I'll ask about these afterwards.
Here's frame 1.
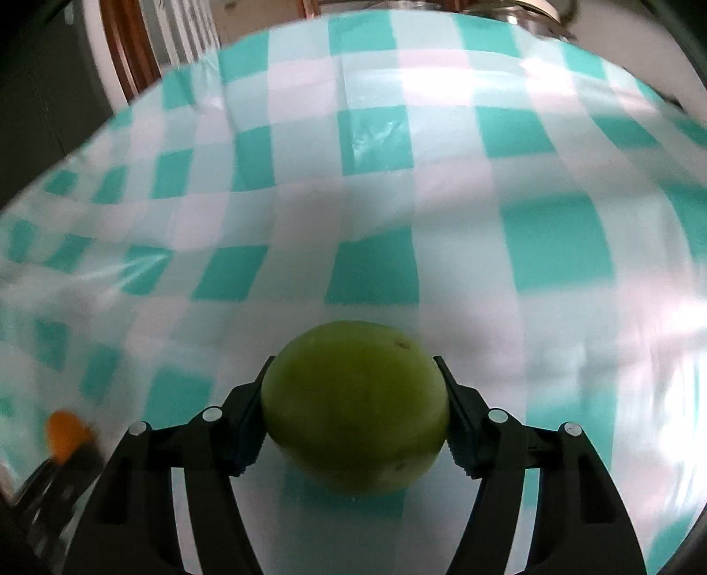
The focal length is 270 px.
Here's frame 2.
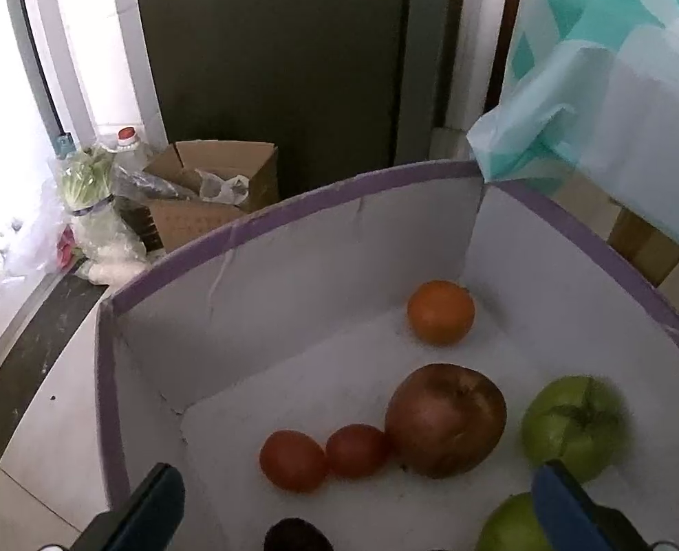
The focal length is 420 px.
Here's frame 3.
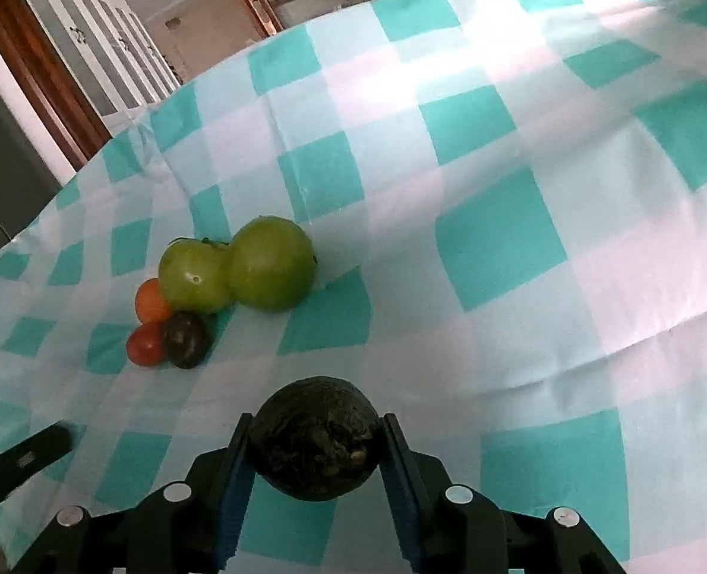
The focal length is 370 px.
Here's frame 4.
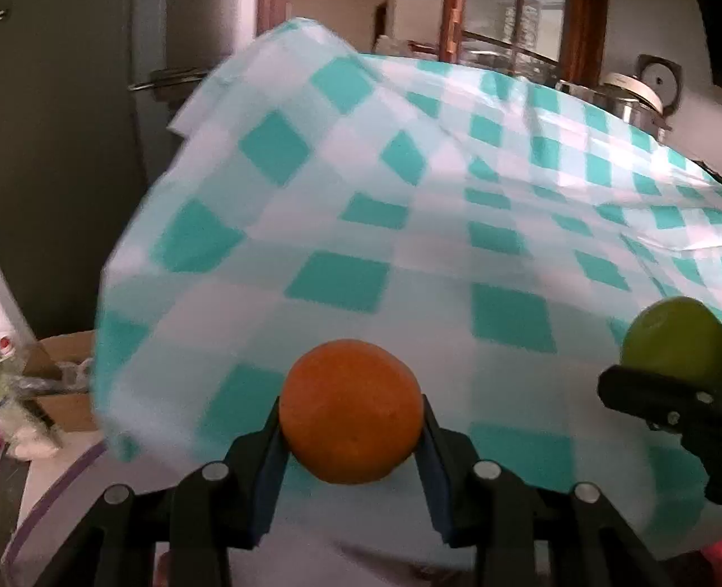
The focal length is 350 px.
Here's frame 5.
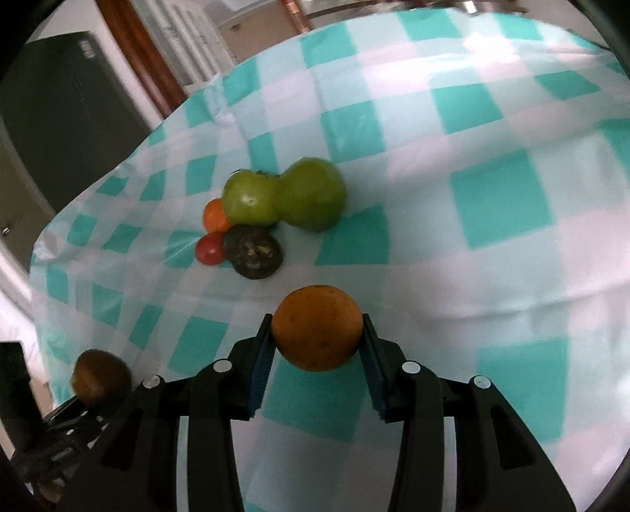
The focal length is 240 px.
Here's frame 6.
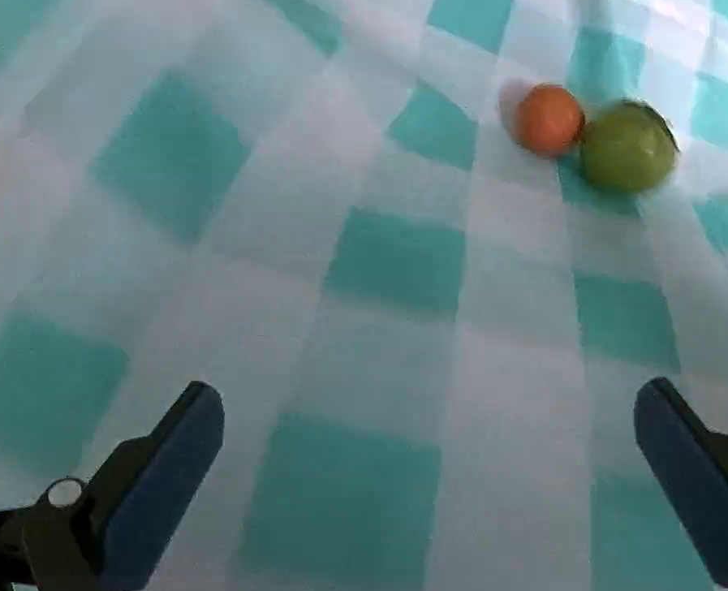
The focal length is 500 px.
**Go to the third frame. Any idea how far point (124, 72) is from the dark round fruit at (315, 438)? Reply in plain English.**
Approximately 2.443 m.

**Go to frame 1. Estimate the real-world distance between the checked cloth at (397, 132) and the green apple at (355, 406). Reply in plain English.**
Around 0.189 m, point to point.

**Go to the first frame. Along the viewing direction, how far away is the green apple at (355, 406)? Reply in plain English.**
Roughly 0.072 m.

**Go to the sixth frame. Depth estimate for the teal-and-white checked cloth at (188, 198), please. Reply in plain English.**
About 0.204 m from the camera.

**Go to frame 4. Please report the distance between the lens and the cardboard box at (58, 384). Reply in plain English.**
Estimated at 0.638 m.

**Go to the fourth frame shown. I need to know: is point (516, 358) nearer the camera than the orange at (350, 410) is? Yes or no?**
No

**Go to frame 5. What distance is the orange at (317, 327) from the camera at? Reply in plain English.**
0.092 m.

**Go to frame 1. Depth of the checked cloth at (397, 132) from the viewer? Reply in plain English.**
The checked cloth at (397, 132) sits about 0.178 m away.

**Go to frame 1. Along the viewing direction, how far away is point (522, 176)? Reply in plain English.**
Roughly 0.141 m from the viewpoint.

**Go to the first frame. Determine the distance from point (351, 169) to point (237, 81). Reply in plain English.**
About 0.145 m apart.

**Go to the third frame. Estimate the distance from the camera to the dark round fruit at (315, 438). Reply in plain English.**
Close to 0.092 m.

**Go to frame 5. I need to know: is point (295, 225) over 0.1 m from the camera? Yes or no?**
Yes

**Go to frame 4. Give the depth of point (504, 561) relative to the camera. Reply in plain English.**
Roughly 0.047 m.

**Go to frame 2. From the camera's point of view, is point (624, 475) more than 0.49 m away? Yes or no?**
No

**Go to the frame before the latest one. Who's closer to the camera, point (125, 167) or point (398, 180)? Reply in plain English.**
Looks like point (398, 180).

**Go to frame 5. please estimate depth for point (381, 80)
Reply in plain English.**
About 0.174 m.

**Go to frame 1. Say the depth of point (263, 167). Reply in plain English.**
It's roughly 0.202 m from the lens.

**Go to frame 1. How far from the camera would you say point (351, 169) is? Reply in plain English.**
0.193 m.

